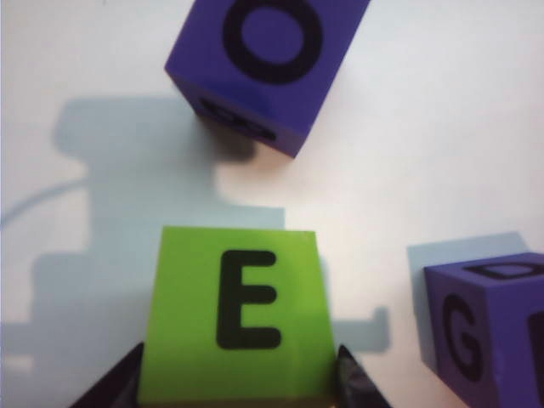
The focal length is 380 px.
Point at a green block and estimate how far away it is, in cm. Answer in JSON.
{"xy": [201, 356], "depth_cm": 9.0}
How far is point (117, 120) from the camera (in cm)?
17.2
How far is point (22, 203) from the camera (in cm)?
17.1
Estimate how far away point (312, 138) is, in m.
0.175
